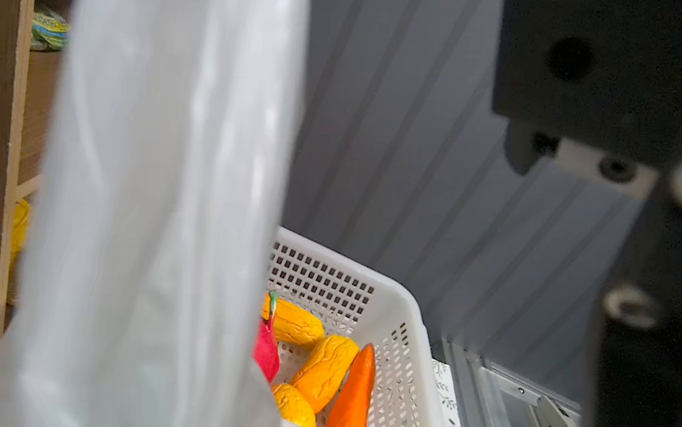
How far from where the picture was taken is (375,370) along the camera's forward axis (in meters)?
0.521

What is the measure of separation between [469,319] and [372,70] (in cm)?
37.2

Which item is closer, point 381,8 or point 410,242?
point 381,8

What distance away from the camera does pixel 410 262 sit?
0.688 metres

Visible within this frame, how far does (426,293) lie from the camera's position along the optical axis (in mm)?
706

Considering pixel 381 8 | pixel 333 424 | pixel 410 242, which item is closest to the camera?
pixel 333 424

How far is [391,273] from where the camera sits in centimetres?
69.6

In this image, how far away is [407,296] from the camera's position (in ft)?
1.830

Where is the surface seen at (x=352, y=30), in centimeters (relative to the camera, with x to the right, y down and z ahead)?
(0.7, -19.3, 57.9)

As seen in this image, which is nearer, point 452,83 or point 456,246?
point 452,83

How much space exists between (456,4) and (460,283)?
1.112 feet

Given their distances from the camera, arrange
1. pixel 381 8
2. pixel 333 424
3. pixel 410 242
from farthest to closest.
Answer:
1. pixel 410 242
2. pixel 381 8
3. pixel 333 424

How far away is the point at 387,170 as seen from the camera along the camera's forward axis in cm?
63.7

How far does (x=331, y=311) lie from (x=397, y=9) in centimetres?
33.3

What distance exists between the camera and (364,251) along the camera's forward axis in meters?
0.684

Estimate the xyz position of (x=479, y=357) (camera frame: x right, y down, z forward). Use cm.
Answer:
(21.6, 22.0, 74.7)

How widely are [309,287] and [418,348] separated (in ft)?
0.493

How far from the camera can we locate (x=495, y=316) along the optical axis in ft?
2.353

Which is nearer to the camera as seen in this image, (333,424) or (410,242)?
(333,424)

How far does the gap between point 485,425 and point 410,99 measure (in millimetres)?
405

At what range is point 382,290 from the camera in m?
0.561

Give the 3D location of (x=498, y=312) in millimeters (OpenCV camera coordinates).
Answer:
(229, 143, 714)

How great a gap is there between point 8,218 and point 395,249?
50.1 cm
